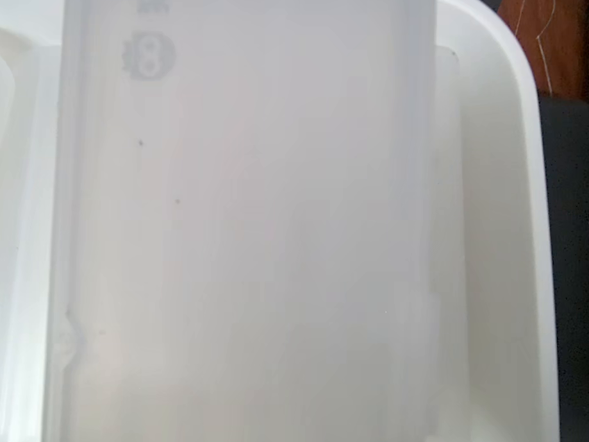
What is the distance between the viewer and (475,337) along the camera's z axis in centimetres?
20.6

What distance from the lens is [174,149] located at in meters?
0.099

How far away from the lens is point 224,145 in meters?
0.102

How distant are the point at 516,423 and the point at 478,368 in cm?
2.3

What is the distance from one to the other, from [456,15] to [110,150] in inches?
6.71

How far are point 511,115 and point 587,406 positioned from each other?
0.478 ft

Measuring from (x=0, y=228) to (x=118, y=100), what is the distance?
0.459ft

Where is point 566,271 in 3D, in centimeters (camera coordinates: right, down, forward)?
(14.0, 2.6, 25.3)

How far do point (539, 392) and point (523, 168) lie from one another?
0.277ft

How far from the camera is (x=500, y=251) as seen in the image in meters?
0.204

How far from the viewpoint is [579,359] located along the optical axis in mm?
245

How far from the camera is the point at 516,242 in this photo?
0.654 ft

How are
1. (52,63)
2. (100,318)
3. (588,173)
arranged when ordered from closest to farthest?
(100,318), (52,63), (588,173)

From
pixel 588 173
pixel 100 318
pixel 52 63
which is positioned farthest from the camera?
pixel 588 173

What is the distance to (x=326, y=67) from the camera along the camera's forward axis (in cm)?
10.9

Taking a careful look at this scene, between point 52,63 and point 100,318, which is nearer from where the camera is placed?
point 100,318

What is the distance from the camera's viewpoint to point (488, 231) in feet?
0.687

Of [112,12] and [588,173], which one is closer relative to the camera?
[112,12]

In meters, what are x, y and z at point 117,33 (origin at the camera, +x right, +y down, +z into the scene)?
(-0.042, -0.041, 0.099)

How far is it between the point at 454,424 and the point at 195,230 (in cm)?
15.4

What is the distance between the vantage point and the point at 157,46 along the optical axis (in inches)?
3.95

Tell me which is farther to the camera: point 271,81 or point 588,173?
point 588,173

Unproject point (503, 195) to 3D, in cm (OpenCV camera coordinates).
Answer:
(8.8, -0.9, 20.5)
